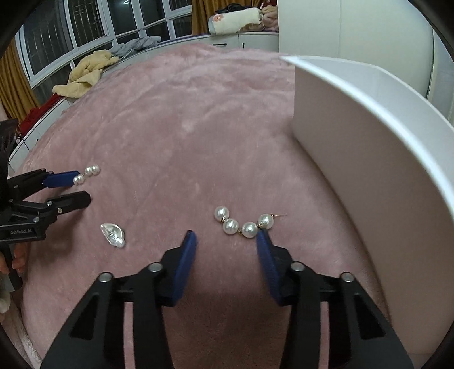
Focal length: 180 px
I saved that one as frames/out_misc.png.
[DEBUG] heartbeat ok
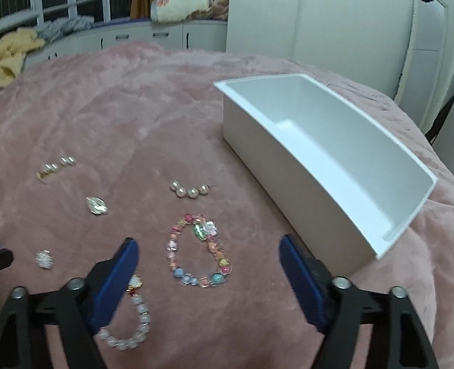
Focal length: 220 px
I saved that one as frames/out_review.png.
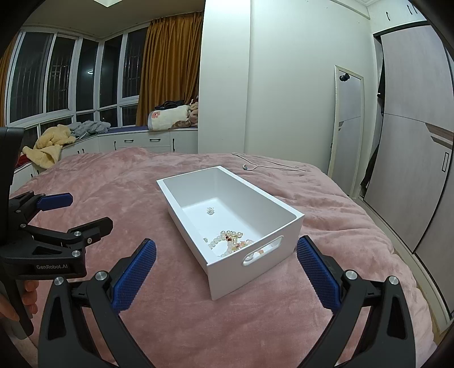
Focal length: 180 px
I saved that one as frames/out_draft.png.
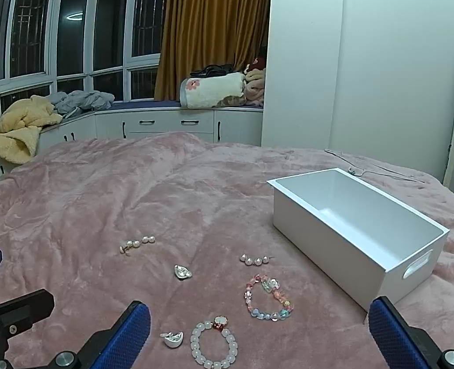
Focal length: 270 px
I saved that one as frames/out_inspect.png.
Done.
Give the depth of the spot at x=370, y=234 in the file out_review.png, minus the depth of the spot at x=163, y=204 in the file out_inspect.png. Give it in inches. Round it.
-17
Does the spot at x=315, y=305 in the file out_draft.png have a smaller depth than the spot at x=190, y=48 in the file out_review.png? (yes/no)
Yes
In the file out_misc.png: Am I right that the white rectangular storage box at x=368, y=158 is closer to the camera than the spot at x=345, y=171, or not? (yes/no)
Yes
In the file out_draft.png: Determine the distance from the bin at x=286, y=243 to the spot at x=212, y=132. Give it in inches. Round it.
48
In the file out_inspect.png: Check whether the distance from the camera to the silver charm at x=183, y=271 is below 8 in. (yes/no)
No
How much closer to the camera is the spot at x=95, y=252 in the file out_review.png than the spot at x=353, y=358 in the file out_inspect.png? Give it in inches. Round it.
2
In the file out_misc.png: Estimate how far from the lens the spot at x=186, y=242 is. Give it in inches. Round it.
4
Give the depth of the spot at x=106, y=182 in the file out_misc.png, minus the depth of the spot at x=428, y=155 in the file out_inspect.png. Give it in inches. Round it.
-47
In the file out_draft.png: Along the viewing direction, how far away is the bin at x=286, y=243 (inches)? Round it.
11
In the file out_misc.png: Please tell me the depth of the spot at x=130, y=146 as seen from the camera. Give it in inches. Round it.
7
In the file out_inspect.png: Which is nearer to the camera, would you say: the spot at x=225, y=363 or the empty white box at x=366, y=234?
spot at x=225, y=363
